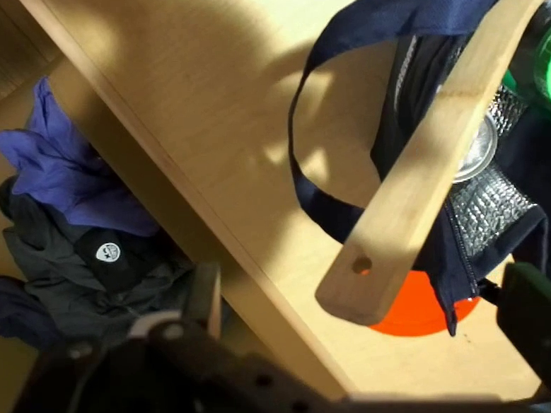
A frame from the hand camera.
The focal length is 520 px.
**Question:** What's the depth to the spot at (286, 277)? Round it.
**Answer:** 23 in

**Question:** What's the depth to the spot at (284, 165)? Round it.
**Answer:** 20 in

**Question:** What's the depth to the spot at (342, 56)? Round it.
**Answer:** 18 in

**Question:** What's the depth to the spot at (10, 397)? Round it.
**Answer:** 38 in

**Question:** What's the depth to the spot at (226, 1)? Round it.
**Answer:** 18 in

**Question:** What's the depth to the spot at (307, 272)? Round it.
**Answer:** 23 in

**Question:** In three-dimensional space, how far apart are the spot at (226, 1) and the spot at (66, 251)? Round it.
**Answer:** 20 in

